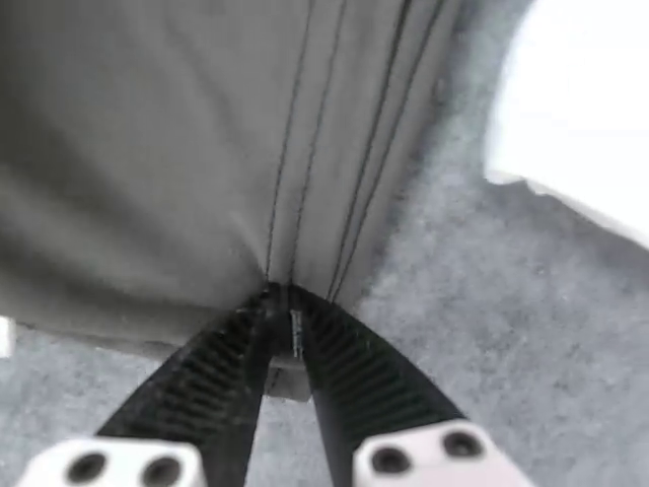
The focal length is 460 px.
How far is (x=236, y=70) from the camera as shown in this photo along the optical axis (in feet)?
0.352

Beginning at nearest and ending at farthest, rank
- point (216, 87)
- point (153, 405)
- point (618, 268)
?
point (153, 405), point (216, 87), point (618, 268)

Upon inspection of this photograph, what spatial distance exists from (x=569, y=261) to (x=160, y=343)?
115 millimetres

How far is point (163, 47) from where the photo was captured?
10.4 centimetres

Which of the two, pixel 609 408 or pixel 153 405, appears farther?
pixel 609 408

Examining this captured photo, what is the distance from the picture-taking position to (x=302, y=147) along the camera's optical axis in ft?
0.372

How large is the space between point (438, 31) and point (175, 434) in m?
0.101

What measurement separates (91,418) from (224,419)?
7.5 centimetres

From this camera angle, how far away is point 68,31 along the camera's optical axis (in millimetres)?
103

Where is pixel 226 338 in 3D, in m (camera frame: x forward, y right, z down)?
(0.107, -0.021, 0.023)

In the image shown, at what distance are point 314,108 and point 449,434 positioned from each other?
0.076 meters

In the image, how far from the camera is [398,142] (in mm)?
115

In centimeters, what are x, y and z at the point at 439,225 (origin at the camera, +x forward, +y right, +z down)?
(12.4, 3.2, -0.3)

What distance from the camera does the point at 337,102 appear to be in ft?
0.362

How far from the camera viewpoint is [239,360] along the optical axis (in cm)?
10.1

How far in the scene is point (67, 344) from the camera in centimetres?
13.0

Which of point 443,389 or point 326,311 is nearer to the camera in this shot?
point 326,311
